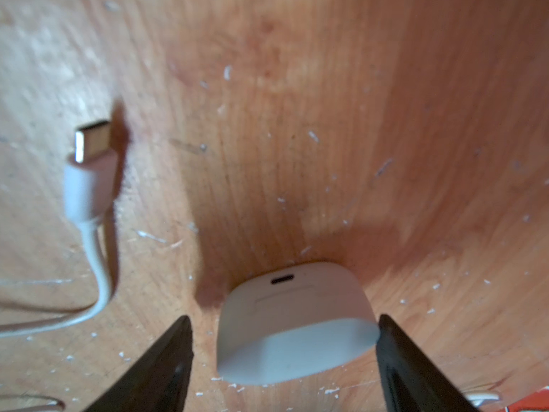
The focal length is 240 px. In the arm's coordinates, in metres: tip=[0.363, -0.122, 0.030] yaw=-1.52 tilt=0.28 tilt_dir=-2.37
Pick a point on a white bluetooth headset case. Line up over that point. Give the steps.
White bluetooth headset case: pixel (291, 317)
Where the gripper would land: (282, 326)
Gap right in the picture ≈ 0.001 m
Gap up in the picture ≈ 0.022 m
Picture right, in the arm's axes = (cos(yaw), sin(yaw)) = (cos(-1.52), sin(-1.52)) = (0.051, -0.999)
Picture up, in the arm's axes = (-sin(yaw), cos(yaw)) = (0.999, 0.051)
Move = gap right * picture right + gap up * picture up = 0.001 * (0.051, -0.999) + 0.022 * (0.999, 0.051) = (0.022, 0.000) m
Goal = tip + move = (0.363, -0.122) + (0.022, 0.000) = (0.385, -0.122) m
Length of the move = sqrt(0.022^2 + 0.000^2) = 0.022 m
Lined up already (within 0.02 m)? 0.022 >= 0.02, so no
